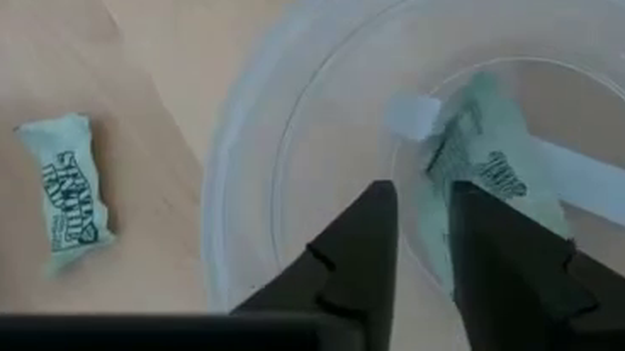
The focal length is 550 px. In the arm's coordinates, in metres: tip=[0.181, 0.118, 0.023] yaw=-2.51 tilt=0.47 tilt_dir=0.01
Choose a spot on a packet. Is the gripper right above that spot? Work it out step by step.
Packet: pixel (489, 155)
Spot straight below the gripper: (446, 180)
Offset right in the image ≈ 0.010 m
Offset up in the image ≈ 0.007 m
Image right, in the arm's axes = (cos(yaw), sin(yaw)) = (cos(-2.51), sin(-2.51)) = (-0.807, -0.590)
Image up, in the arm's axes = (-sin(yaw), cos(yaw)) = (0.590, -0.807)
Move = offset right * image right + offset up * image up = 0.010 * (-0.807, -0.590) + 0.007 * (0.590, -0.807) = (-0.004, -0.012) m
New position = tip + move = (0.181, 0.118) + (-0.004, -0.012) = (0.177, 0.106) m
Length of the move = sqrt((-0.004)^2 + (-0.012)^2) = 0.013 m
Lined up (within 0.02 m)? 0.013 < 0.02, so yes
